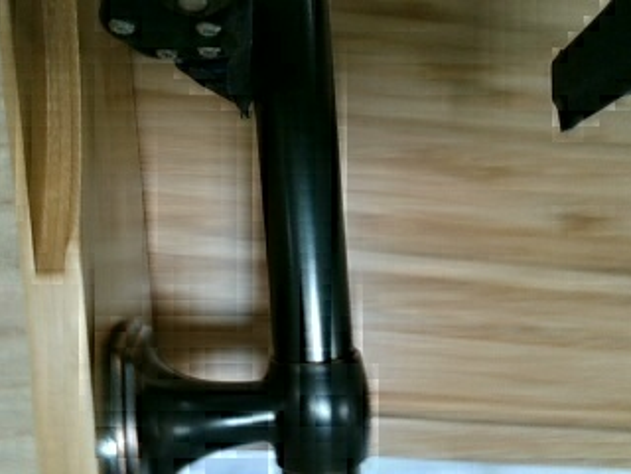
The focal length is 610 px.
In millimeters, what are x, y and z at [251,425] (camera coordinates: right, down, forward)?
(-16, 48, 156)

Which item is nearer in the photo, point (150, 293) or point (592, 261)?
point (150, 293)

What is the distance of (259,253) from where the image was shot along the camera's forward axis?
0.733ft

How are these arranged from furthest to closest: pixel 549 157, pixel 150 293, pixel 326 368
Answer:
pixel 549 157, pixel 150 293, pixel 326 368

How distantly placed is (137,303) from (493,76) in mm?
154

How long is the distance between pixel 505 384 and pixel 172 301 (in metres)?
0.131

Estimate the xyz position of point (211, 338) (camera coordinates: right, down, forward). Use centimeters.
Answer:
(-3.8, 3.7, 22.2)

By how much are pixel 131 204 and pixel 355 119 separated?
0.291ft

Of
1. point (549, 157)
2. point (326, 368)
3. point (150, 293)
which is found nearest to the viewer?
point (326, 368)

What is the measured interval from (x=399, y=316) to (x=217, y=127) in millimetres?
98

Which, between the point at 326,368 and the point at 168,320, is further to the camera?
the point at 168,320

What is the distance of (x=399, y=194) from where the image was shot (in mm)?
230

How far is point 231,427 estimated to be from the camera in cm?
15.4

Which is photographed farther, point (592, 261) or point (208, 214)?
point (592, 261)

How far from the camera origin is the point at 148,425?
14.8 centimetres

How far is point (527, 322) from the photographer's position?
23.9 centimetres

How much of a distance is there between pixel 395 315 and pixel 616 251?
9.0cm

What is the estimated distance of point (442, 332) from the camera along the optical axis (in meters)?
0.235

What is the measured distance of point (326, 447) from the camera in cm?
15.6

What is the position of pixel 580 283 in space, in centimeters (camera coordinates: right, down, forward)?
(10.2, 1.8, 24.2)

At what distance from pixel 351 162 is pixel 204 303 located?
0.075 metres

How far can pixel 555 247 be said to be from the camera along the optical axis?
23.9 centimetres

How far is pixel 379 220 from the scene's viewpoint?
230 millimetres
